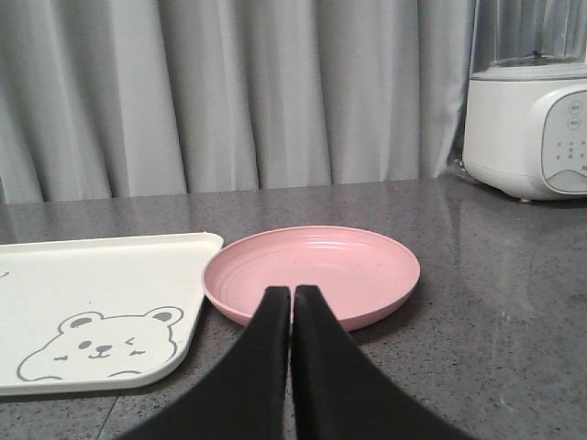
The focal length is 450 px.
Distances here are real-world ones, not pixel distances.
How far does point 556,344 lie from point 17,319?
43.8 cm

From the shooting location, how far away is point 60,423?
0.28 m

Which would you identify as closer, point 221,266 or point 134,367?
point 134,367

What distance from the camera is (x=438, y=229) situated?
1.839 ft

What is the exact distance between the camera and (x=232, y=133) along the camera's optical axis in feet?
2.51

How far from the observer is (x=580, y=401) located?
27.6 cm

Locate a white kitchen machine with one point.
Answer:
(530, 127)

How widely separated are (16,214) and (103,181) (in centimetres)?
14.1

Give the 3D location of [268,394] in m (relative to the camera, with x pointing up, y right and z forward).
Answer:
(-0.029, -0.004, 0.070)

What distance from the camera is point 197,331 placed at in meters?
0.37

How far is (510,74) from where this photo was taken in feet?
1.99

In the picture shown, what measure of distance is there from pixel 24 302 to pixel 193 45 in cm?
47.5

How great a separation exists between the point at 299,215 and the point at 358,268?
0.20 m

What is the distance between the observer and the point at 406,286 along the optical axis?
386 mm

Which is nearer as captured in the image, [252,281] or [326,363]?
[326,363]

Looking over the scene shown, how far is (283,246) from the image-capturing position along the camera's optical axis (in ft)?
1.64

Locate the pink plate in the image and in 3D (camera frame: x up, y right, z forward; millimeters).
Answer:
(312, 271), at (-65, 20, 455)

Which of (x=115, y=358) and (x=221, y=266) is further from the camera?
(x=221, y=266)

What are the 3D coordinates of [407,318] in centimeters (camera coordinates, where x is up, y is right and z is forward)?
(-9.2, 9.5, 37.5)
